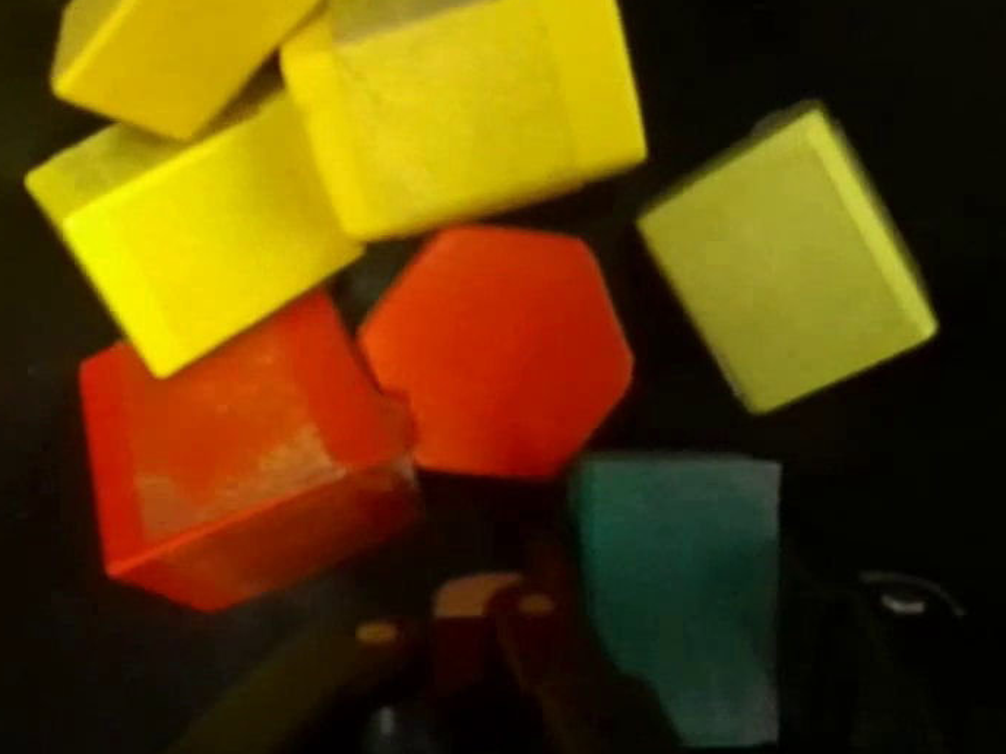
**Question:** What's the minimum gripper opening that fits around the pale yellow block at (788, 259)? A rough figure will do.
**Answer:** 28 millimeters

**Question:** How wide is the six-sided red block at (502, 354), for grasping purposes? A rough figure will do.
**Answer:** 31 millimeters

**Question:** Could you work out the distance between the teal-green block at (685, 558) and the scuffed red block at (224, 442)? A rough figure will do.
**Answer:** 63 millimeters

